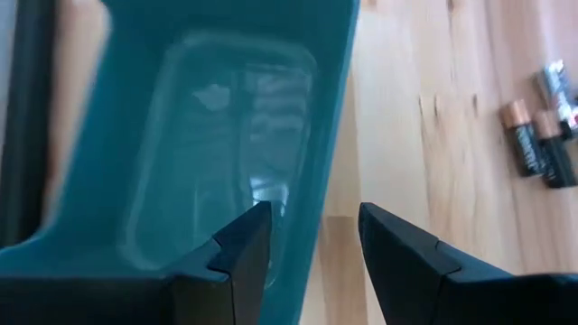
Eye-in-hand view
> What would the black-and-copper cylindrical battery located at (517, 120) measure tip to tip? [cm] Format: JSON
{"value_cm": 4.8}
